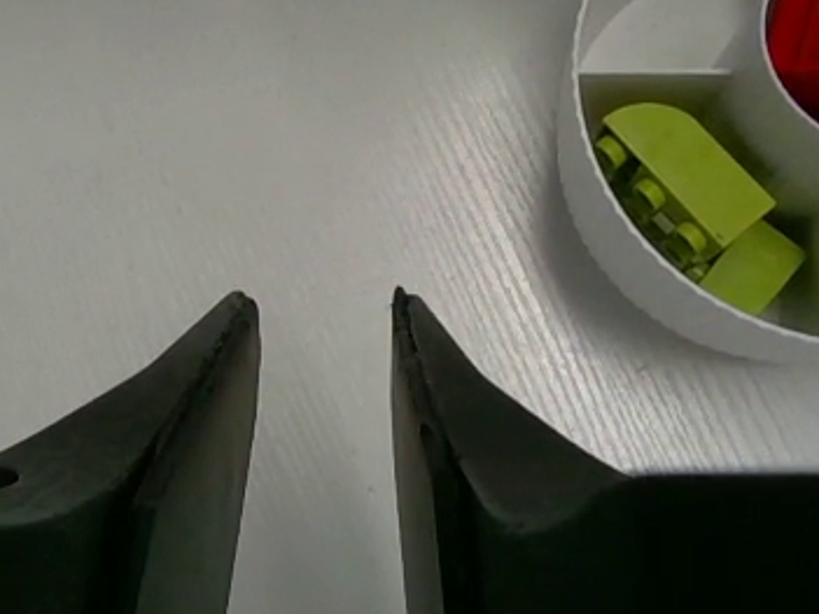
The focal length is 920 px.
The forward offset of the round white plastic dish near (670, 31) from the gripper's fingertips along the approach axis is 17.9 centimetres.
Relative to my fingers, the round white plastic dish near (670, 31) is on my right.
